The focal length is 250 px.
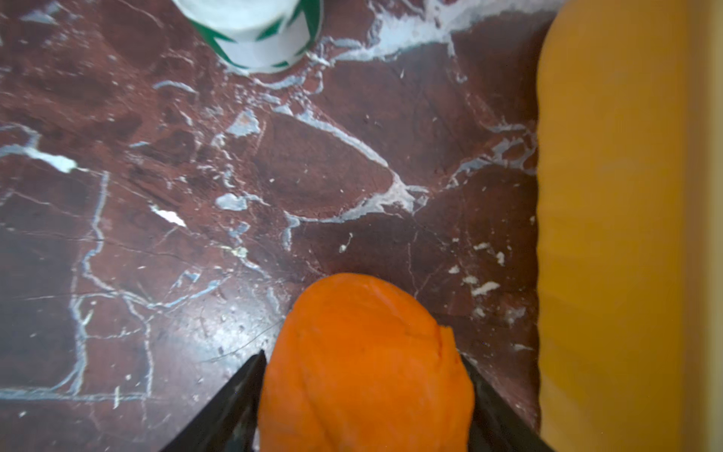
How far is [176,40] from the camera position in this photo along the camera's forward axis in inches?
4.26

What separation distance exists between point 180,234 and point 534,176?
0.159 m

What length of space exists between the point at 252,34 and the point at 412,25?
6.8cm

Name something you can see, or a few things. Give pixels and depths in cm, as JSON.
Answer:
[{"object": "tape roll", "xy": [254, 31], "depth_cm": 8.5}]

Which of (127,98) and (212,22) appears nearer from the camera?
(212,22)

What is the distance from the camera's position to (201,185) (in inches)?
4.36

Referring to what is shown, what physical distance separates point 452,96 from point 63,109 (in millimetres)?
168

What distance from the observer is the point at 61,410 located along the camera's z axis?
11.3 cm

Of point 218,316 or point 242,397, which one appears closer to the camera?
point 242,397

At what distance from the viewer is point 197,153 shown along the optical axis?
4.33 inches

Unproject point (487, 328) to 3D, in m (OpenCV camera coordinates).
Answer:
(0.061, 0.045, 0.116)

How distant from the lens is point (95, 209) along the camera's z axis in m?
0.110

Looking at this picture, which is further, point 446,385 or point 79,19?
point 79,19

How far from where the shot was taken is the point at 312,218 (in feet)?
0.369

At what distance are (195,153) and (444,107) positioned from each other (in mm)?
110

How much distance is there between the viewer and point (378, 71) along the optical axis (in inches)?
4.35

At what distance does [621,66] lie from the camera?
0.220 feet

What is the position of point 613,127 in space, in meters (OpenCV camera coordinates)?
(0.072, -0.025, 0.070)
